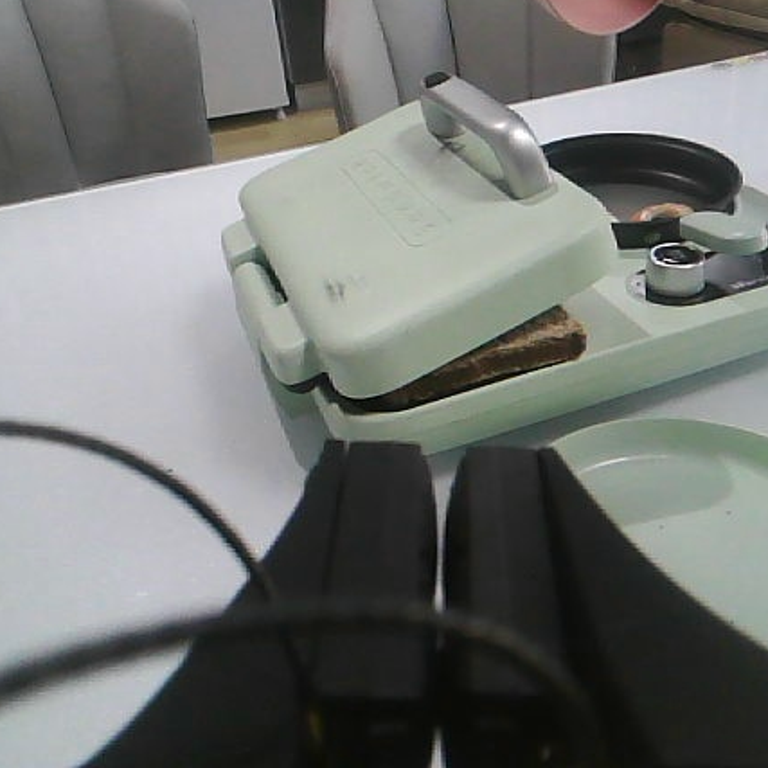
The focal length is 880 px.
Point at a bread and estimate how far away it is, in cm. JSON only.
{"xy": [549, 340], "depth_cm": 45.1}
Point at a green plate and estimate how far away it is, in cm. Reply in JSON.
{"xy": [761, 533], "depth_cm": 42.1}
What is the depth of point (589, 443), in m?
0.466
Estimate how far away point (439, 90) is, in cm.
52.8
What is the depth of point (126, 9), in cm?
158.4
